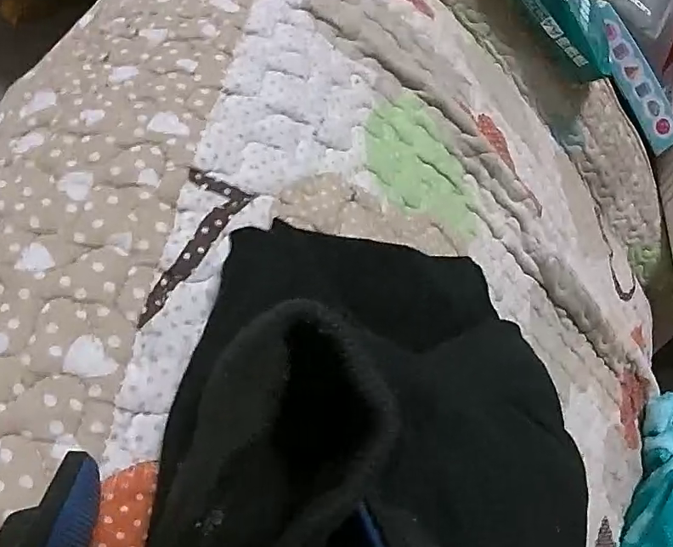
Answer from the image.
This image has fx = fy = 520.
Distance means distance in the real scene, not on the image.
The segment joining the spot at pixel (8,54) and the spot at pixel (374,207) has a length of 20.0 in.
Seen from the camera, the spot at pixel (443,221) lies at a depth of 10.7 in.
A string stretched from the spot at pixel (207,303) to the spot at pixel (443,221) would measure 6.0 in.
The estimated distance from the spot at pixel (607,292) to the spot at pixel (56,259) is 20.1 in.
